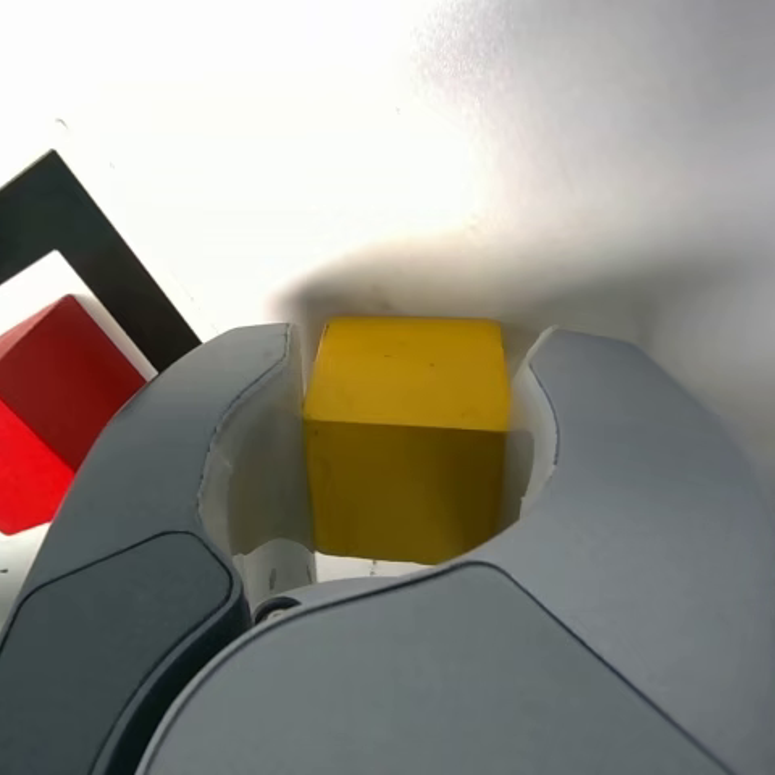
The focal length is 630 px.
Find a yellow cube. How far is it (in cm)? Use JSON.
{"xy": [404, 451], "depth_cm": 11.8}
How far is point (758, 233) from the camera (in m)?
0.121
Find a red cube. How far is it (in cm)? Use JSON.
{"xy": [15, 410], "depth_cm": 13.8}
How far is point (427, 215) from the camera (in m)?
0.133
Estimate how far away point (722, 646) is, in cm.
5.4
